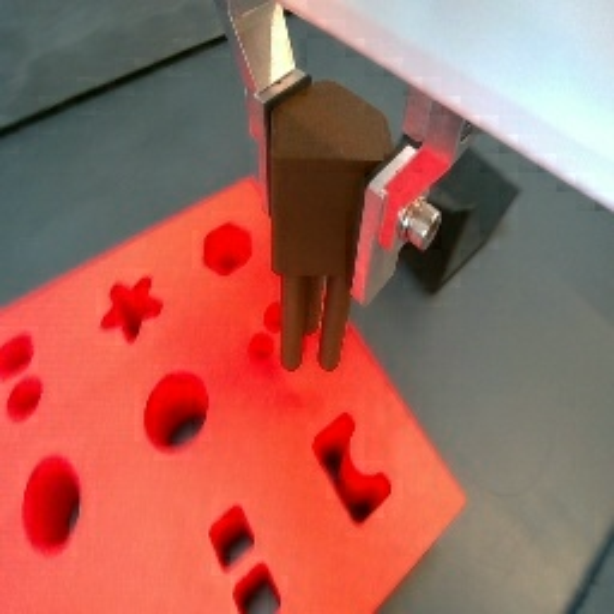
point (593, 250) distance from viewpoint (centimetres) ... 35.0
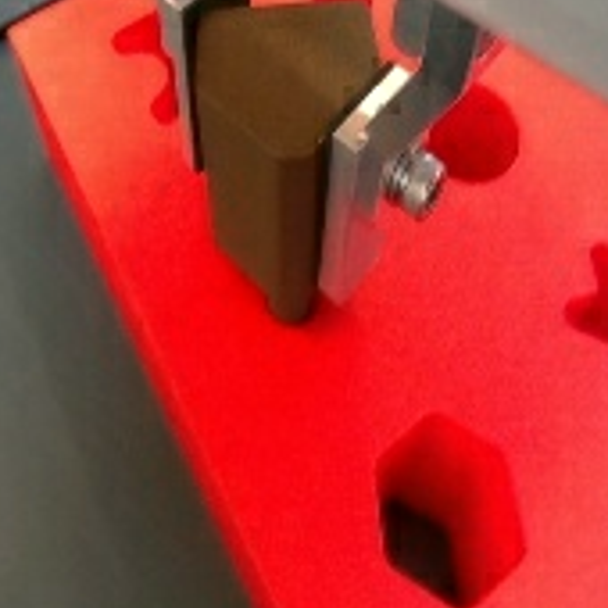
point (541, 416) distance from viewpoint (centimetres) ... 14.8
